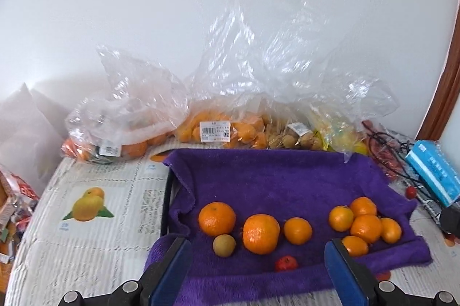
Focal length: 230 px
What's the as-the-crow-flies distance from the purple towel seen at <284, 181> to the fruit-print tablecloth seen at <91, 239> in centimetres?
29.1 cm
Okay, the fruit-print tablecloth versus the purple towel: which one's closer to the camera?
the fruit-print tablecloth
Verify: width of the small brown fruit seen at <224, 245> > 1 cm?
yes
What distance separates the small brown fruit seen at <224, 245> from the camera in centimetres?
22.9 cm
Say the depth of the small red fruit seen at <287, 262>. (in centimetres)
22.3 cm
